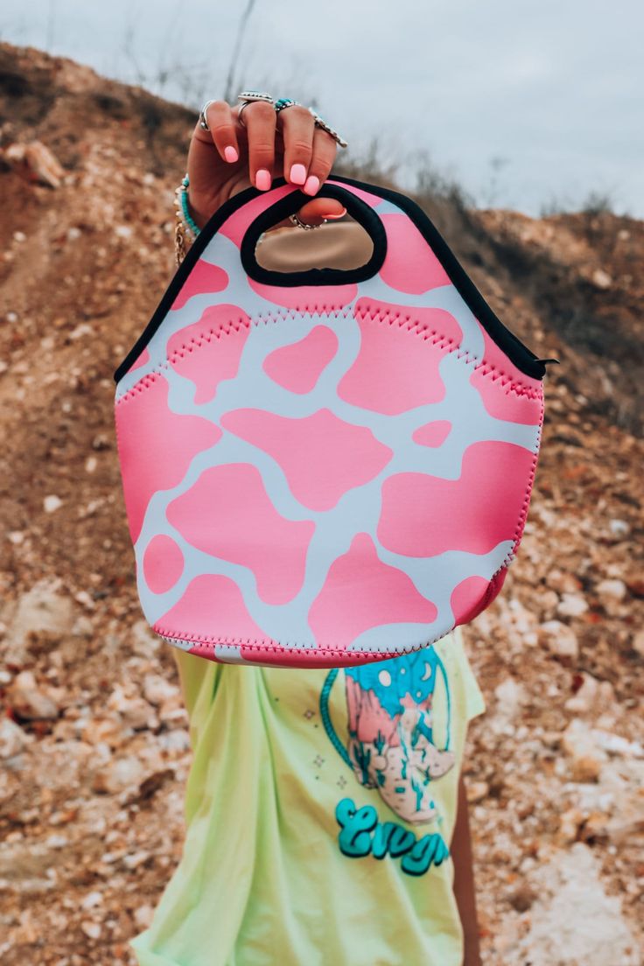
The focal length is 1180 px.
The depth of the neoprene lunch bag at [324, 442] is 0.71 meters.
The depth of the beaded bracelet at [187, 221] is 0.80 meters.
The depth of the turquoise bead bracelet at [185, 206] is 0.80 meters.
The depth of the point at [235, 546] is 0.70 meters.
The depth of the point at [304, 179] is 0.71 meters.
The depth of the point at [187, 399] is 0.72 meters.
